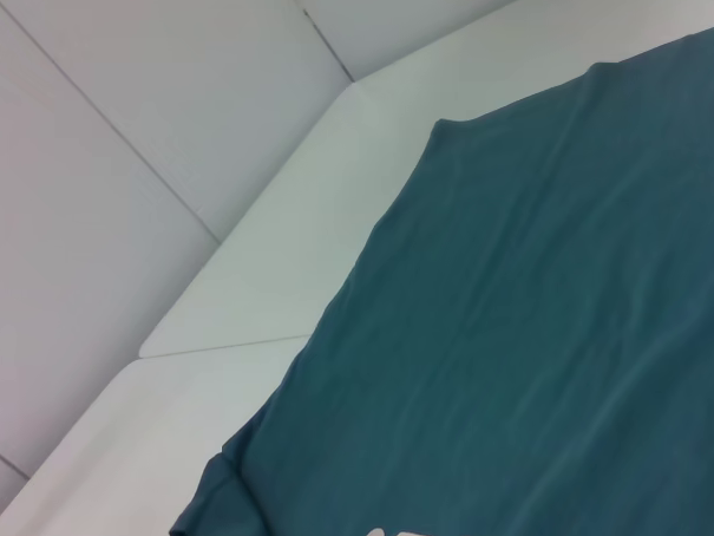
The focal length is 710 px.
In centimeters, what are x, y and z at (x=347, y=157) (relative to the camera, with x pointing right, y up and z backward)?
(-1.2, 14.1, -91.6)

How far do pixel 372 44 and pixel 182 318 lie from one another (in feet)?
1.777

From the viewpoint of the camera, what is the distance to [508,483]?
355mm

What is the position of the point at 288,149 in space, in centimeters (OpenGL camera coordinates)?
(-10.5, 18.3, -110.4)

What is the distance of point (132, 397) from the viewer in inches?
29.93

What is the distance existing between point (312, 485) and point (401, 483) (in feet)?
0.241

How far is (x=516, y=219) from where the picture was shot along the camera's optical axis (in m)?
0.538

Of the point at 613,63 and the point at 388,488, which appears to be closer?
the point at 388,488

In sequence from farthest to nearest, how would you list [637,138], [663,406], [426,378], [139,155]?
1. [139,155]
2. [637,138]
3. [426,378]
4. [663,406]

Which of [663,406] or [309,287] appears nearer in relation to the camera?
[663,406]

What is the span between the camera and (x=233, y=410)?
59.6cm

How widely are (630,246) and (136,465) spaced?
452 millimetres

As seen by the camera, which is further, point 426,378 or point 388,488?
point 426,378

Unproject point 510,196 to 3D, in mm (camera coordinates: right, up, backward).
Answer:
(122, 57, -568)

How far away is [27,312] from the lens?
2.687ft

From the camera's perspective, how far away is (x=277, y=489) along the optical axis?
46.9 centimetres

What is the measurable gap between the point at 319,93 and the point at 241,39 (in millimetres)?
161

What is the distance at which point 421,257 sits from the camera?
585mm

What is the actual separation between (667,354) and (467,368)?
0.124 m

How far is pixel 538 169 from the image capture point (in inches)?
22.51

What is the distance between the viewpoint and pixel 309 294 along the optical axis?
26.50 inches

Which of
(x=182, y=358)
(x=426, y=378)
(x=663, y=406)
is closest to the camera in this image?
(x=663, y=406)

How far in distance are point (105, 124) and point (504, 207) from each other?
55.4 cm
